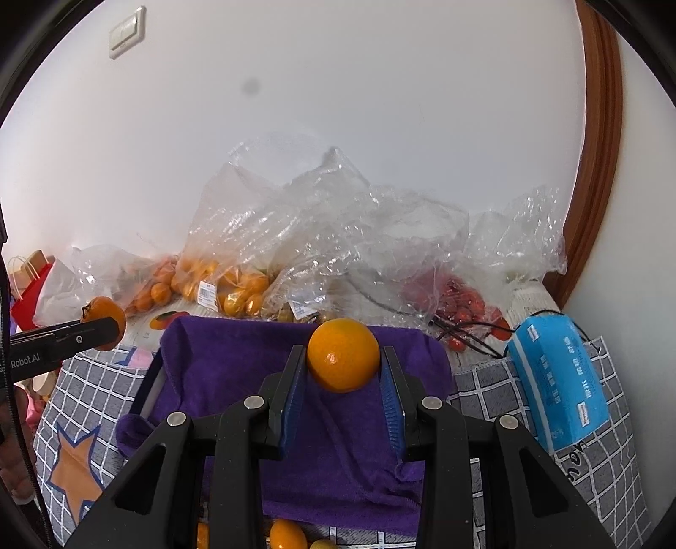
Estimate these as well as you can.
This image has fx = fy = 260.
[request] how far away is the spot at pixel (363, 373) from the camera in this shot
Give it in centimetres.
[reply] Roughly 11 cm
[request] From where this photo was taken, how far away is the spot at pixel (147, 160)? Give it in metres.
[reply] Roughly 0.31 m
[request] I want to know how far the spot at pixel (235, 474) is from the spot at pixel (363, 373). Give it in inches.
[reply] Roughly 3 in
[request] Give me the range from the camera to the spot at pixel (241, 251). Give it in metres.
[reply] Roughly 0.35 m
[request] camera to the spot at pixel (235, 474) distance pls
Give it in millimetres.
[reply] Roughly 45 mm
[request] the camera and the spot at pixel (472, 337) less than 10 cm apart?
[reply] No
